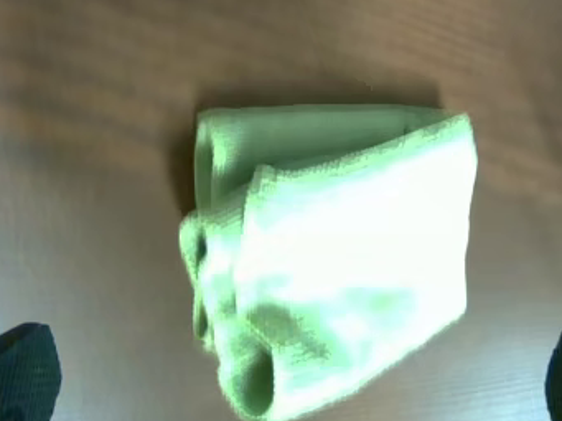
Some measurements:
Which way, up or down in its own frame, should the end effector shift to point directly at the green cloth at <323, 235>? Down.
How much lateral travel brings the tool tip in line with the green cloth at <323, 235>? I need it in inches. 0.4 in to the right.
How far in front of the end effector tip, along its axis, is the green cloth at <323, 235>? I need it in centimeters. About 11.4 cm.
